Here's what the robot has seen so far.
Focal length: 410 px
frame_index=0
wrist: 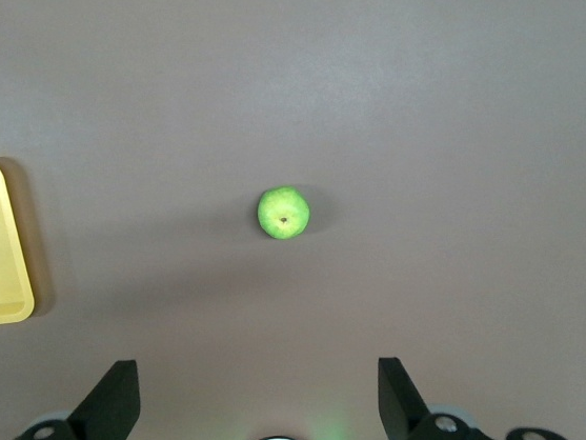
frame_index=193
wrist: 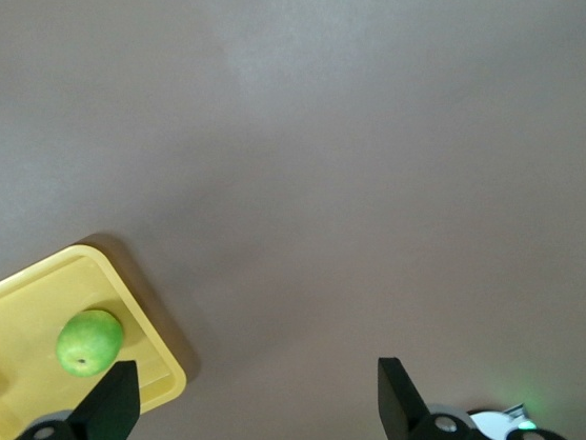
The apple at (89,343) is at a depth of 51 cm.
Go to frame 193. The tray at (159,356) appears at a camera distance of 60 cm.
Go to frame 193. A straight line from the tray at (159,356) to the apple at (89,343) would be 12 cm long.
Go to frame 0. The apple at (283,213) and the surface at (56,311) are 43 cm apart.
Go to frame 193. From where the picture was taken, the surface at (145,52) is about 48 cm away.
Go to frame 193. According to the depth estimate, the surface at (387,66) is 51 cm from the camera.
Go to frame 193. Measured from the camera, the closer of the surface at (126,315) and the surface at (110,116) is the surface at (110,116).
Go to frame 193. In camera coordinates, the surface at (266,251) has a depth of 56 cm.
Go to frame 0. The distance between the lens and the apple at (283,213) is 58 cm.
